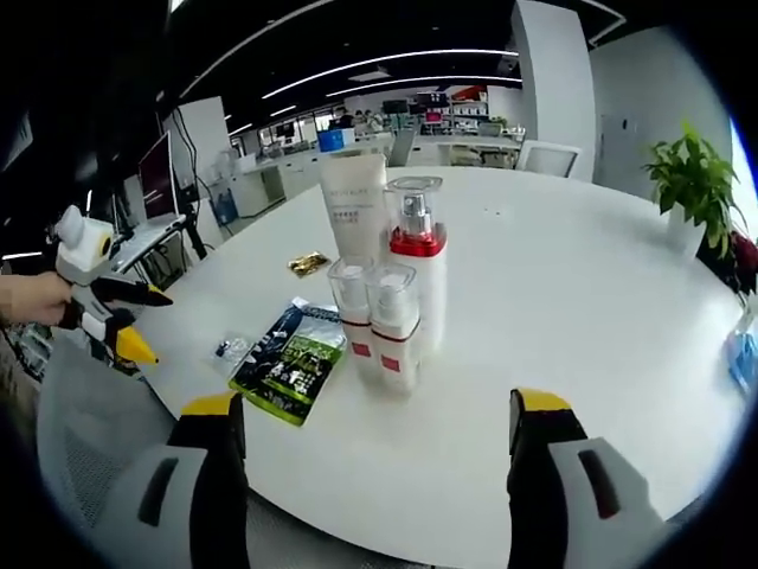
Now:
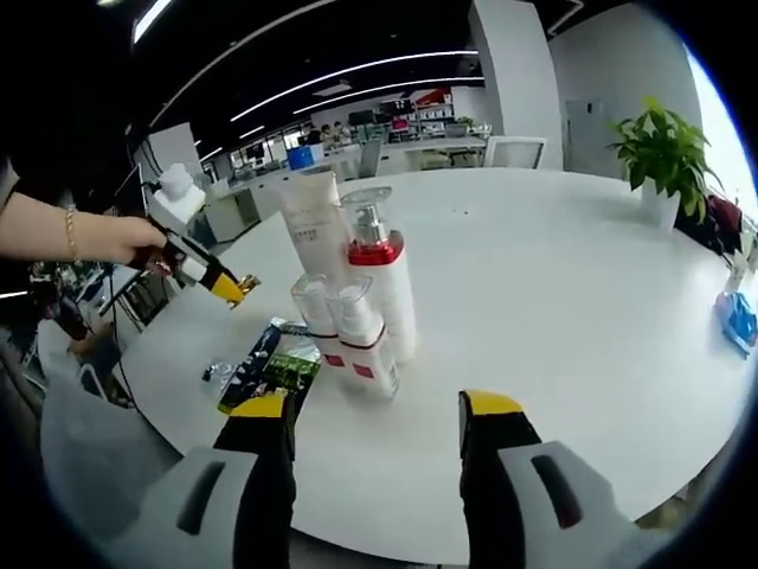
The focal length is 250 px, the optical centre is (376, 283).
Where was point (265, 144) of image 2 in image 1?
[296, 123]
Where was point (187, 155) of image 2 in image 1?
[218, 128]
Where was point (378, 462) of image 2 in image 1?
[392, 458]
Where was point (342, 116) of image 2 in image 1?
[376, 103]
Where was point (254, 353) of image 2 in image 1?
[271, 333]
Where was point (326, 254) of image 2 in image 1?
[365, 238]
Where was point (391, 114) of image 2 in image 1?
[425, 106]
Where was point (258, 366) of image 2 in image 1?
[276, 347]
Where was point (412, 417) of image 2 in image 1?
[432, 416]
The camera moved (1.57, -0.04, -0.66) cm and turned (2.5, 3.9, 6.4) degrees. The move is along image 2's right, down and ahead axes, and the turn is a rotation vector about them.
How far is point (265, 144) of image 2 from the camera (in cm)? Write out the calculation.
Same point in image 1: (296, 123)
Lens distortion: too large to triangulate
Depth ≈ 465.4 cm
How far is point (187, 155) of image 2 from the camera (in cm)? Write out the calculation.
Same point in image 1: (218, 128)
Lens distortion: too large to triangulate
Depth ≈ 293.4 cm
